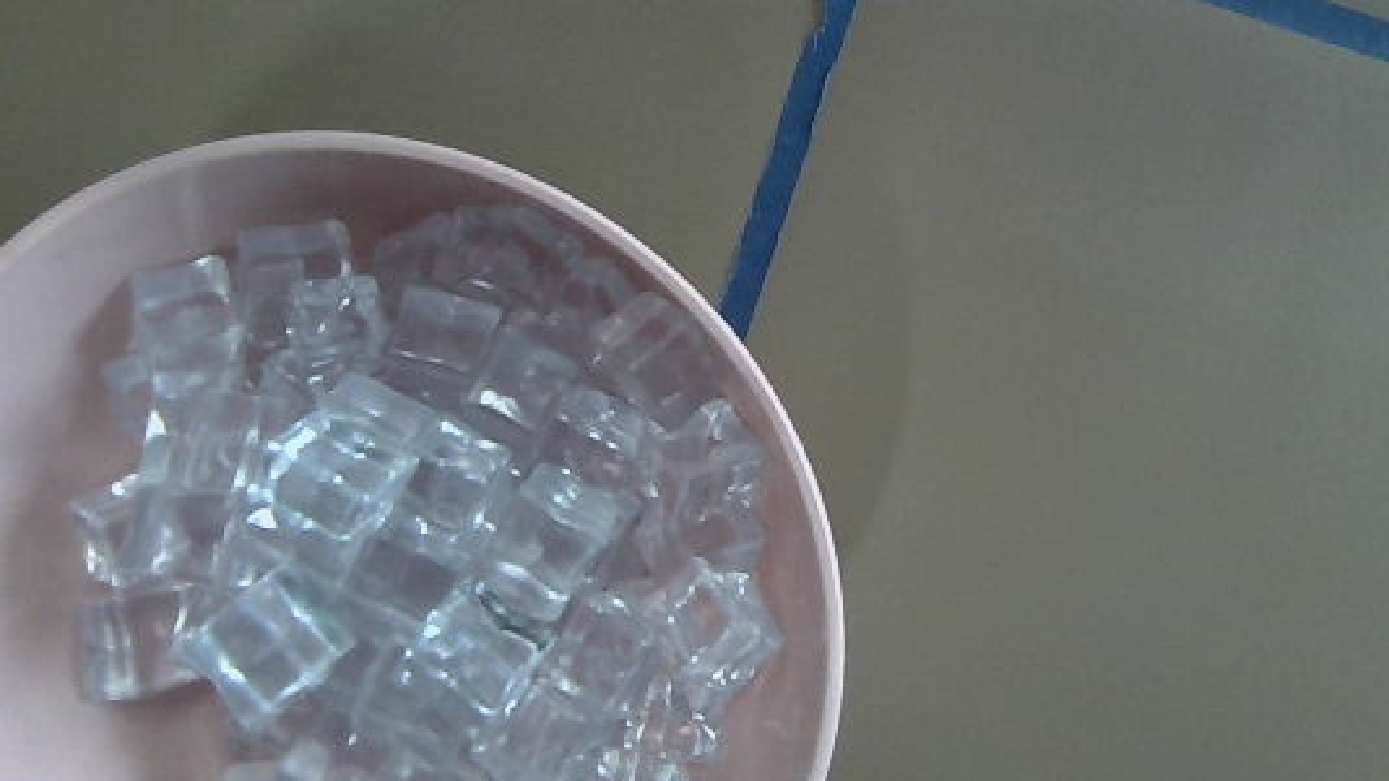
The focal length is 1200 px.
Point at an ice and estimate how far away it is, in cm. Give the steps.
Pixel: (131, 628)
Opposite edges: (136, 590), (139, 699)
Size in the image = √((139 - 136)² + (699 - 590)²) = 109 px
Physical size ≈ 2.6 cm
Distance from the camera = focal length · physical size / size in the image = 1200 · 2.6 / 109 = 28.6 cm
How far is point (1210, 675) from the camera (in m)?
0.332
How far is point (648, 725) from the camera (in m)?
0.290
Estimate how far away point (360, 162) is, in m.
0.243
